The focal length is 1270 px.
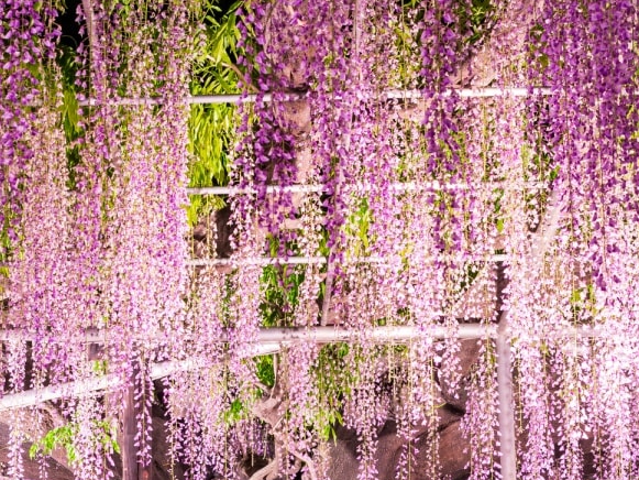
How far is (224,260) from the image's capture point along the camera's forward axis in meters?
6.16

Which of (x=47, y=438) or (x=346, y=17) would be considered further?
(x=47, y=438)

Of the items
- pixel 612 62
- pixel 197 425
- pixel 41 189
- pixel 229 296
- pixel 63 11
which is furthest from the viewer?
pixel 197 425

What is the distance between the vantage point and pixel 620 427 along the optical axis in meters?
5.98

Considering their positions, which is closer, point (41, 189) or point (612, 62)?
point (612, 62)

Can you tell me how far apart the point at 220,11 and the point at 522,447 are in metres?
5.54

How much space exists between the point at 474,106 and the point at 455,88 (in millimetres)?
1041

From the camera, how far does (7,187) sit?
4238 mm

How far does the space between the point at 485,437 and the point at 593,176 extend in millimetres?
4076

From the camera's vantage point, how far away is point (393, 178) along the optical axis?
4.92 metres

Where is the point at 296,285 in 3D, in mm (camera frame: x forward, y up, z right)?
(7119, -257, -130)

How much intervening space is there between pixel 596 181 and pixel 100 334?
139 inches

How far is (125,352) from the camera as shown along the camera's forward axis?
19.0ft

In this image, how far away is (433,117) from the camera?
3.73m

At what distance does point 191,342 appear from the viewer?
6814 mm

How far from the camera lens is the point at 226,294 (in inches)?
271

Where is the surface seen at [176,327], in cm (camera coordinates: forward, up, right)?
(642, -44, -73)

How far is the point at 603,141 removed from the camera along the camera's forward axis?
3.65 metres

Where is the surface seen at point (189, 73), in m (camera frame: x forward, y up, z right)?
(4.90, 0.64, -0.50)

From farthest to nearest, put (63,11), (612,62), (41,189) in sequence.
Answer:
(41,189), (63,11), (612,62)

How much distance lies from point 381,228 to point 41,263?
1528mm

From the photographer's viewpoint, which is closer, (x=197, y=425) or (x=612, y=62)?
(x=612, y=62)

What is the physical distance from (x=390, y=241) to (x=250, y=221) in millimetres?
835
